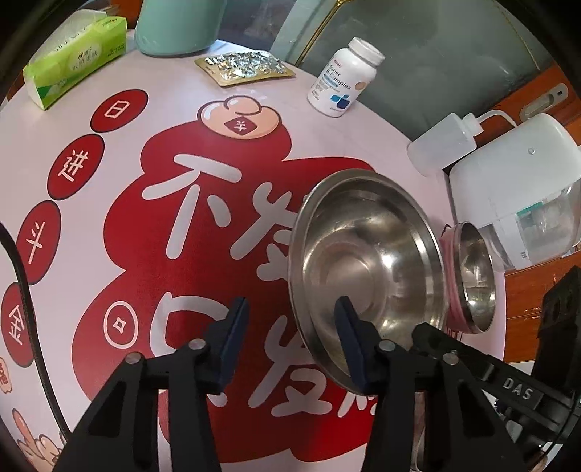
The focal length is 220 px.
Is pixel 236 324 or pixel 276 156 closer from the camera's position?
pixel 236 324

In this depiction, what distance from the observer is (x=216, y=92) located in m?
0.177

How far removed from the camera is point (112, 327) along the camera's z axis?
0.098 metres

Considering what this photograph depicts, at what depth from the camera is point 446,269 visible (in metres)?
0.160

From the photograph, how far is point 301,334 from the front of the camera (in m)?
0.097

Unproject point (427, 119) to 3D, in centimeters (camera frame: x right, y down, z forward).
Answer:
(25.6, -23.5, 30.5)

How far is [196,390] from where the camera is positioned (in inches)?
2.14

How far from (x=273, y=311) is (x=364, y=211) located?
0.327 feet

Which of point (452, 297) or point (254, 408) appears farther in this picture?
point (452, 297)

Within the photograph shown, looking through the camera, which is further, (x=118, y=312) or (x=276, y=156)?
(x=276, y=156)

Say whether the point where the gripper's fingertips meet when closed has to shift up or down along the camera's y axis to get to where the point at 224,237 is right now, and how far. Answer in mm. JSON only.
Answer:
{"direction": "up", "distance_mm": 40}

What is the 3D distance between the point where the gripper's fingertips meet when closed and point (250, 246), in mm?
48

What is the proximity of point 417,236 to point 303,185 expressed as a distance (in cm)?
10.7

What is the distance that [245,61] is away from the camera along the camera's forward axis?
0.200 metres

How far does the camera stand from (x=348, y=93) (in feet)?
0.639

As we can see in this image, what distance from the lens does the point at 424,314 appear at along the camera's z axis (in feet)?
0.507

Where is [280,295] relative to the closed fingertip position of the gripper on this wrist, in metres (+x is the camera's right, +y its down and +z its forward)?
(-0.006, -0.001, 0.019)

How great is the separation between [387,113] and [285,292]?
1.228ft

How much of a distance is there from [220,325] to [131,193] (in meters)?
0.113

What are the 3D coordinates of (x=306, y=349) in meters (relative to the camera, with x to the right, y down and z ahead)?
(0.012, 0.073, 0.145)

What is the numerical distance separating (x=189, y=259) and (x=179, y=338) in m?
0.050

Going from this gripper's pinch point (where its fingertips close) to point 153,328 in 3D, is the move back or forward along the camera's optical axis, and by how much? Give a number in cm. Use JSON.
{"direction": "back", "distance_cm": 2.0}

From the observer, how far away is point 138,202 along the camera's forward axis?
12.5 centimetres

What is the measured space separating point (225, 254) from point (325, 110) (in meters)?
0.199

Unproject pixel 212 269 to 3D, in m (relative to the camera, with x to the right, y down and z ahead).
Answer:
(-0.049, 0.015, 0.136)

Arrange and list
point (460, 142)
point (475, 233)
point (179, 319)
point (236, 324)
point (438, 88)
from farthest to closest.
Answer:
point (438, 88) > point (460, 142) > point (475, 233) > point (179, 319) > point (236, 324)

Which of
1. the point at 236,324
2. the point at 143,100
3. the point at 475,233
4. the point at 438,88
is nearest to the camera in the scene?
the point at 236,324
